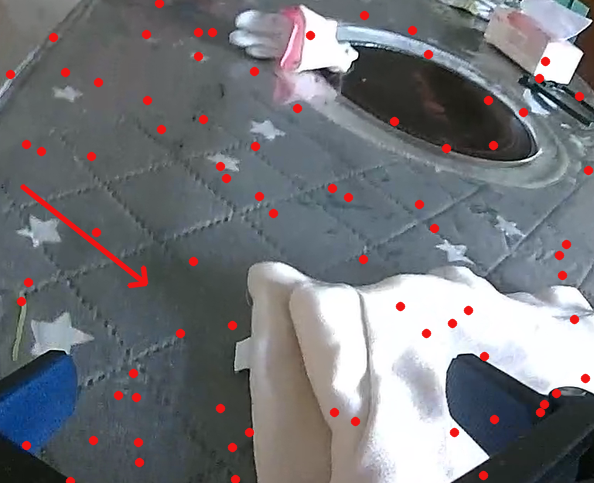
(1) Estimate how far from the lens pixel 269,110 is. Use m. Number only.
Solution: 0.420
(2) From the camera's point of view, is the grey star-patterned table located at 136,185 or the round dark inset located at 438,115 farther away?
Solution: round dark inset
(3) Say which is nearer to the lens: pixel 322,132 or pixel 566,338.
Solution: pixel 566,338
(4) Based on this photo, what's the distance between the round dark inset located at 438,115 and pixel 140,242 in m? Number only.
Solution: 0.343
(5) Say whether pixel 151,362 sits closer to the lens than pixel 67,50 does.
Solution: yes
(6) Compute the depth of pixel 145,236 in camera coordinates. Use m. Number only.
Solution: 0.283
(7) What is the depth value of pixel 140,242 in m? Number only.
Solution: 0.278
